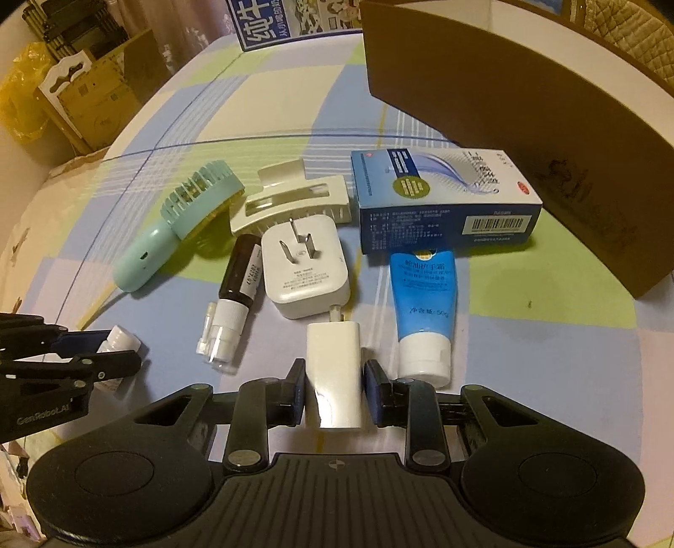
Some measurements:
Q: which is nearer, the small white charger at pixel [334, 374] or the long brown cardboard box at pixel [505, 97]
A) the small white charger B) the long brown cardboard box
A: A)
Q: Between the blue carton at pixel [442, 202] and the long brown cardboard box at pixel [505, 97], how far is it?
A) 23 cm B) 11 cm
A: B)
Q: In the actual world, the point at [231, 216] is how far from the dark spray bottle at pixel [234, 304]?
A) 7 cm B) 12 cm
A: A)
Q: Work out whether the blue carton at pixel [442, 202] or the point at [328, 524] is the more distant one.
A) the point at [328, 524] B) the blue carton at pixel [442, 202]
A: B)
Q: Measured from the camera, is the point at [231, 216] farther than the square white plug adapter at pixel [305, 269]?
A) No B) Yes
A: B)
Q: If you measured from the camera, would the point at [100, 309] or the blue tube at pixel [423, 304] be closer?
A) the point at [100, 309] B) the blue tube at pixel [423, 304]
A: B)
